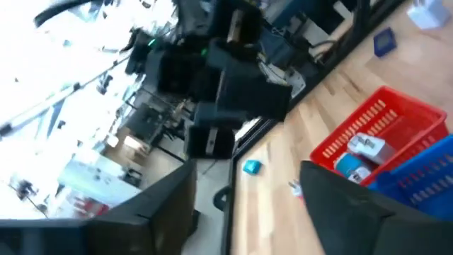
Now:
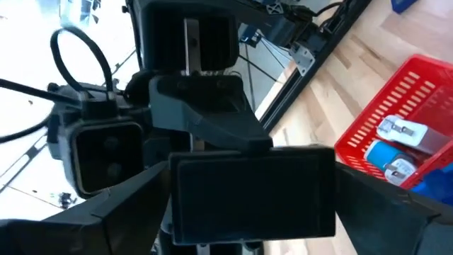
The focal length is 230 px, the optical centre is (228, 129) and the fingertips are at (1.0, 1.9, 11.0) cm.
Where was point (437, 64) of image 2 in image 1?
[399, 95]
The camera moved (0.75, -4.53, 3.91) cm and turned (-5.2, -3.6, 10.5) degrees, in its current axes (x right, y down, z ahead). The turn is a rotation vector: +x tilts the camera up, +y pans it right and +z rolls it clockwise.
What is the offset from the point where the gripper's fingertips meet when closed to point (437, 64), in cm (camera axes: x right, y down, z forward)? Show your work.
Same point in image 1: (399, 95)
Lens distortion: small
With the camera's turn undone = (399, 95) rotated by (5.2, 3.6, -10.5) degrees = (415, 36)
Disparity in y = 36 − 64 = -28 px
Pixels from centre = 36 − 129 = -93 px
Depth = (focal length × move down − pixels from centre × move ahead) / disparity = (230 × (-4.53) − (-93) × 3.91) / (-28) = (-1041.9 − (-363.63)) / (-28) = -678.27 / (-28) = 24.2 cm
Right of the camera ≈ 22.3 cm
Down from the camera ≈ -7.0 cm
From the fingertips = (right, down, depth) − fingertips = (22.3, -7.0, 24.2) − (1.0, 1.9, 11.0) = (21.3, -8.9, 13.2) cm
Between the fingers? no
